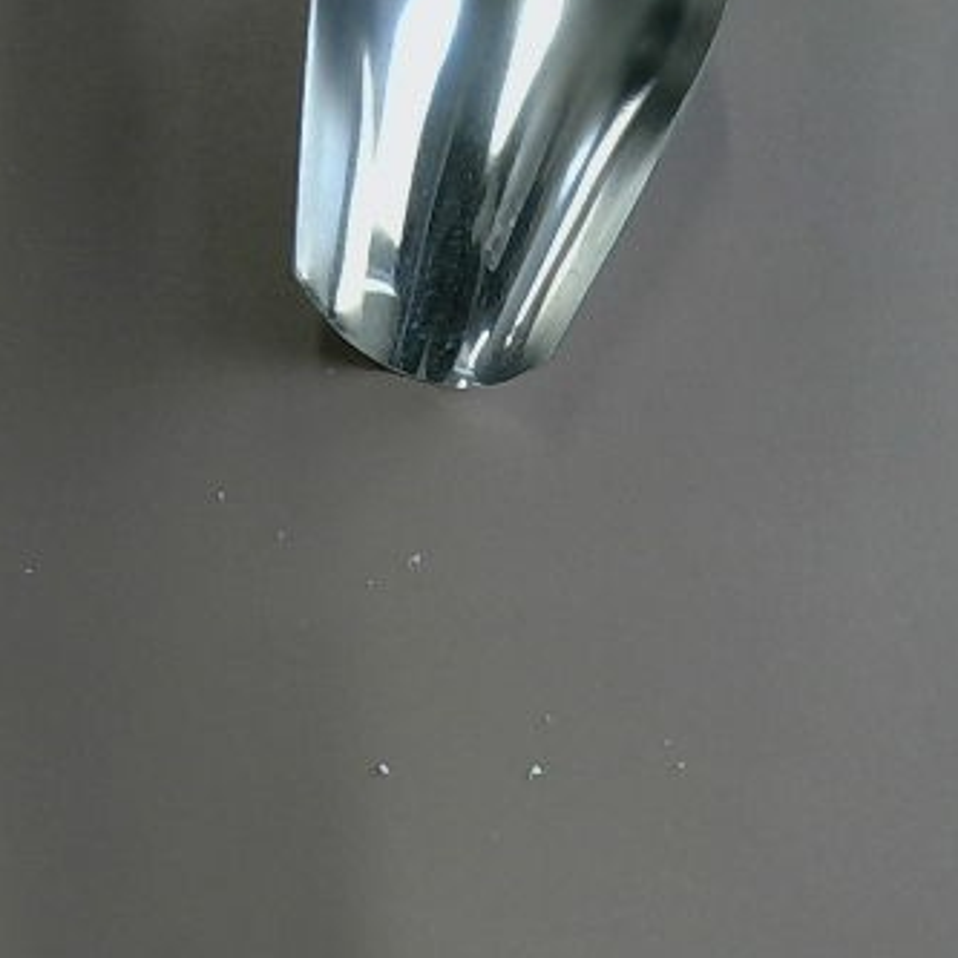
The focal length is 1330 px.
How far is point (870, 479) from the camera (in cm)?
34.6
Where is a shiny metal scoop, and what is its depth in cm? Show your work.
Position in the image: (502, 113)
Edges: (300, 125), (665, 138)
Span in pixels = √((665 - 300)² + (138 - 125)²) = 365 px
True span ≈ 8.7 cm
Depth = focal length · true span / span in pixels = 1330 · 8.7 / 365 = 31.7 cm
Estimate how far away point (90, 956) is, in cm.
34.9
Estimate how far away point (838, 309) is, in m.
0.346
